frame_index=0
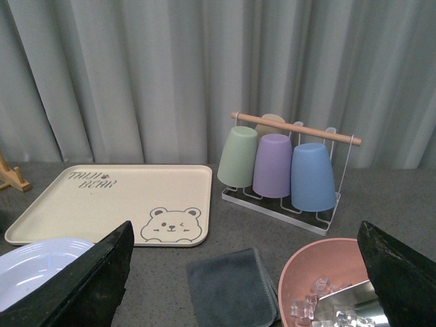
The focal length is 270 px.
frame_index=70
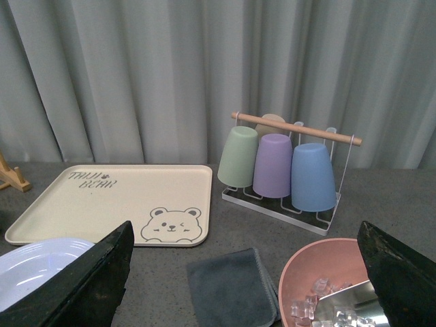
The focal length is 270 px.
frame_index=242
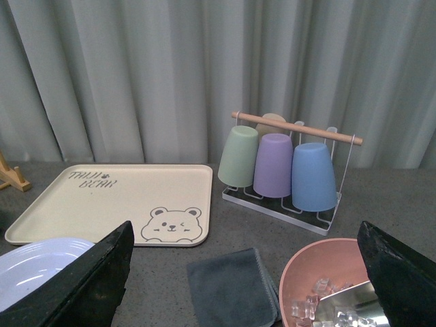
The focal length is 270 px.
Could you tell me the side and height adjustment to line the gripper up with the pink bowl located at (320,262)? right 133 mm / down 231 mm
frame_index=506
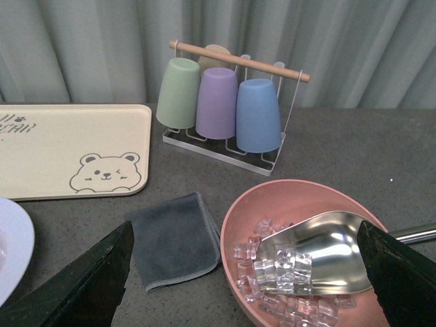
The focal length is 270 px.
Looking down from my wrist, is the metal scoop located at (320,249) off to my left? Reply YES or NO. NO
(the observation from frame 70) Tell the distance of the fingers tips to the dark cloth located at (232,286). 346 mm
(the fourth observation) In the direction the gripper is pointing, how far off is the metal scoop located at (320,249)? 153 mm
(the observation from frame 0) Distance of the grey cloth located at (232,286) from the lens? 408 mm
